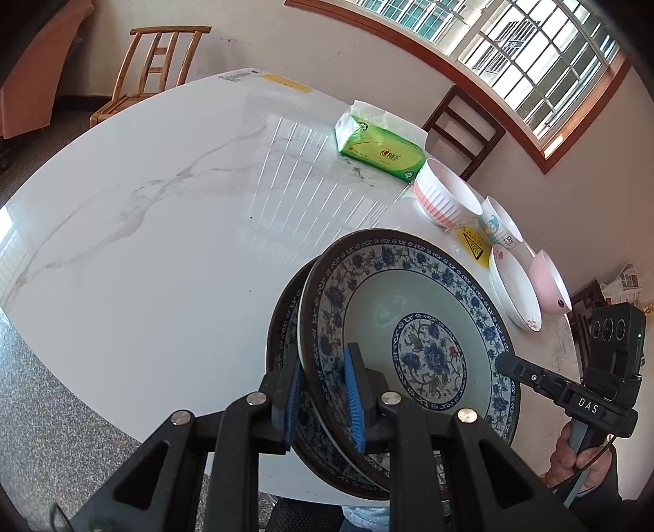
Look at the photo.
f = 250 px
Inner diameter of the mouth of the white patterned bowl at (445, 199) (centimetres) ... 10.7 cm
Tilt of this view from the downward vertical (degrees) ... 42 deg
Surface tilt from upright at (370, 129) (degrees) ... 54 deg
